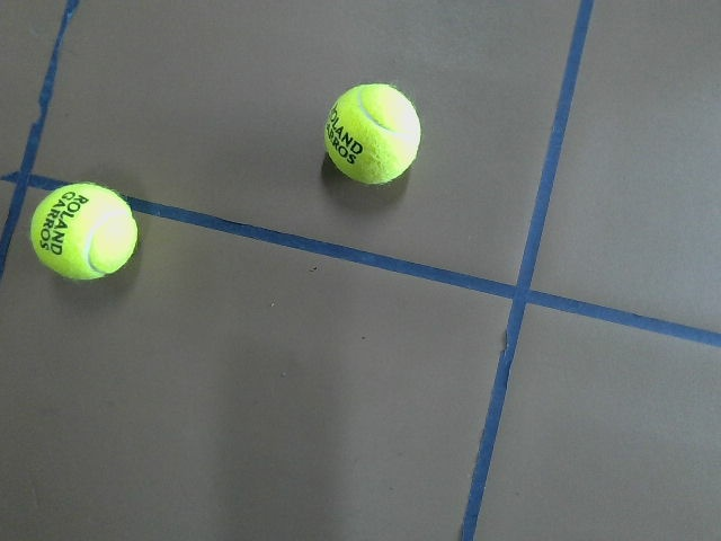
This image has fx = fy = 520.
Measure how far the spot at pixel (686, 201) and the spot at pixel (142, 372) are from each other. In m, please.
approximately 0.44 meters
If I'm looking through this camera, how far away is the spot at pixel (8, 515) in m?
approximately 0.40 meters
Depth reading at the spot at pixel (214, 338) in m?
approximately 0.40 meters
does the spot at pixel (697, 389) sit further than 0.2 meters away from the lens
yes
Quick one: depth of the spot at pixel (142, 372) in m?
approximately 0.40 meters
Is the gap between the camera and the spot at pixel (59, 160) smaller than 0.2 meters?
no
